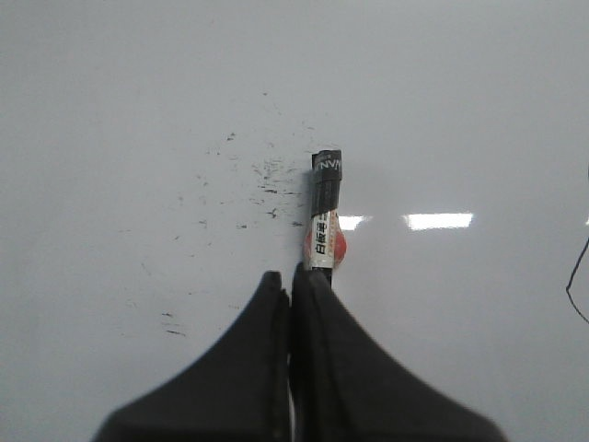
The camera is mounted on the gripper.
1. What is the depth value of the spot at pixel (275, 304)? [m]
0.105 m
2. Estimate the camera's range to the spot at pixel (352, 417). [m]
0.060 m
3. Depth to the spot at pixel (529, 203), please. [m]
0.338 m
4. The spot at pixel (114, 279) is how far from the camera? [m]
0.327 m
